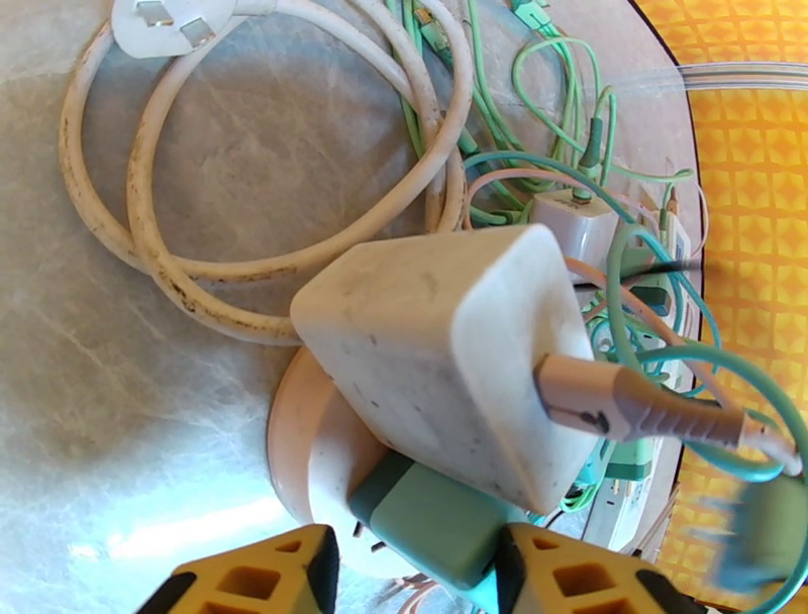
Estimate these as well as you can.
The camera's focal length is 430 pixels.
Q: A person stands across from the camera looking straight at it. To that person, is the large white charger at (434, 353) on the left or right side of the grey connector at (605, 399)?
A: Right
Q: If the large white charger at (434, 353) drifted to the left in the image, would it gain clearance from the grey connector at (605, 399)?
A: Yes
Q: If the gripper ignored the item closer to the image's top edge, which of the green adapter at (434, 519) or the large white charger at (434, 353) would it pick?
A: The green adapter
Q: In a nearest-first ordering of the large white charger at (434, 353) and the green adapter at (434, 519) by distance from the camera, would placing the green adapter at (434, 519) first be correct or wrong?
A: Wrong
